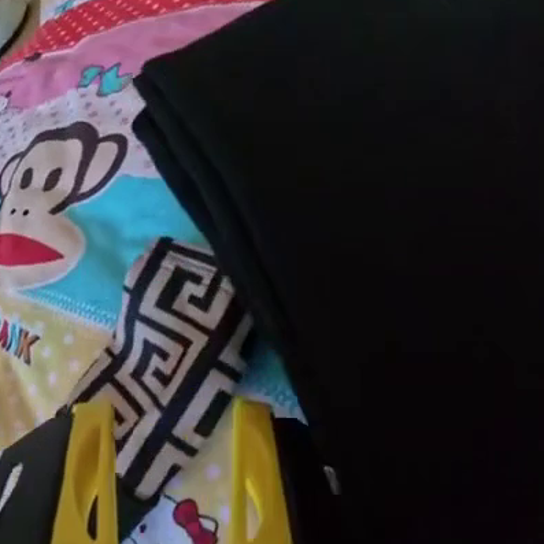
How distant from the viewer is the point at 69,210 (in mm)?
244

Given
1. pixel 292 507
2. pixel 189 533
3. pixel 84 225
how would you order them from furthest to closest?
1. pixel 84 225
2. pixel 189 533
3. pixel 292 507

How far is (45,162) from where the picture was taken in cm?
28.4

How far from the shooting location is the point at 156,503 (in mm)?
139

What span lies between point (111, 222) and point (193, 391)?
0.132 m

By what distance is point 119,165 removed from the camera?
248 mm

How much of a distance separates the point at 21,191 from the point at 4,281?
88 mm

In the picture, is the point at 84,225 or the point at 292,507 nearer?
the point at 292,507

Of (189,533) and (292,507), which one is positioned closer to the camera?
(292,507)

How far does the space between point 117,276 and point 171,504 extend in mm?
127

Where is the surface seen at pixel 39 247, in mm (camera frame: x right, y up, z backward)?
(-155, 27, -237)

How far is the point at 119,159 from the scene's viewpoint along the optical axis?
0.820 feet

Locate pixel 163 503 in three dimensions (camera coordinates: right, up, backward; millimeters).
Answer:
(-44, -98, -139)

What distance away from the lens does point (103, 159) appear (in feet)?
0.842

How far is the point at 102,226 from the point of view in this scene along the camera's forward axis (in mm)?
227

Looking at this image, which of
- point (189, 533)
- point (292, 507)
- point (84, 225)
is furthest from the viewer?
point (84, 225)

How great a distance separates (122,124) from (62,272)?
0.396 feet

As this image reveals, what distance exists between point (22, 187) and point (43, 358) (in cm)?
17.0

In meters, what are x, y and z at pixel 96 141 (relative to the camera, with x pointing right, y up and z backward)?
(-0.120, 0.104, -0.269)

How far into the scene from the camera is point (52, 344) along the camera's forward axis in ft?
0.637

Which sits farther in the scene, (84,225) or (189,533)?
(84,225)

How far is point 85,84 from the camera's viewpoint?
318 mm

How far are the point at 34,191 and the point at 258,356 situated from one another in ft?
0.759
